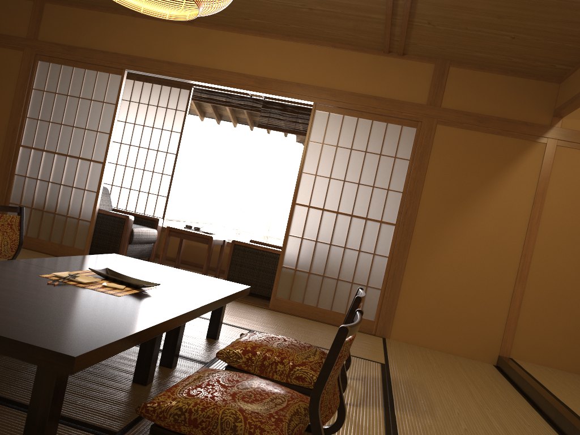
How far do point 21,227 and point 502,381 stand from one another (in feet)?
11.8

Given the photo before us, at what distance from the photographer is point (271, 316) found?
428 centimetres

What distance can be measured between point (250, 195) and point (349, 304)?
19.7 ft

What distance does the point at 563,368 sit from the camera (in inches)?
166

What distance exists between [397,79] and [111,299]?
3338 millimetres

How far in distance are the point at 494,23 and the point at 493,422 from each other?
2645 mm

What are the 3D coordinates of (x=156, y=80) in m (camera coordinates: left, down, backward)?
(1.77, -1.95, -6.65)

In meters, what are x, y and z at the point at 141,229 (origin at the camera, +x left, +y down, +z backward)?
(1.64, 0.02, -5.56)

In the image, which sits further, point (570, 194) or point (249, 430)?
point (570, 194)

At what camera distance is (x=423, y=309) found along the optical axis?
440 centimetres

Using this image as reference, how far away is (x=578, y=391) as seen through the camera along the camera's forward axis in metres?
3.55

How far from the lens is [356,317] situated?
198 centimetres

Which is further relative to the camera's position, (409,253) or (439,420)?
(409,253)

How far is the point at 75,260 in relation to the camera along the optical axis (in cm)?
288

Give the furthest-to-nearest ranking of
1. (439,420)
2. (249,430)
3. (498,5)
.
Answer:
(498,5)
(439,420)
(249,430)

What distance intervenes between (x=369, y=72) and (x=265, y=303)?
2357 mm

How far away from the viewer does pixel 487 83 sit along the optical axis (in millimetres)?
4351

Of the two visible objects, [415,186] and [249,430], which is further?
[415,186]

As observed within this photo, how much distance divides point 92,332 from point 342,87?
3.53 metres

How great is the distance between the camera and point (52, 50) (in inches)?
197

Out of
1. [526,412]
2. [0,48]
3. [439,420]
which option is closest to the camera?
[439,420]

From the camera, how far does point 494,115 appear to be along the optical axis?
4.34 metres

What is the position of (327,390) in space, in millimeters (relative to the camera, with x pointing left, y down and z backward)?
(-131, 565, -1742)
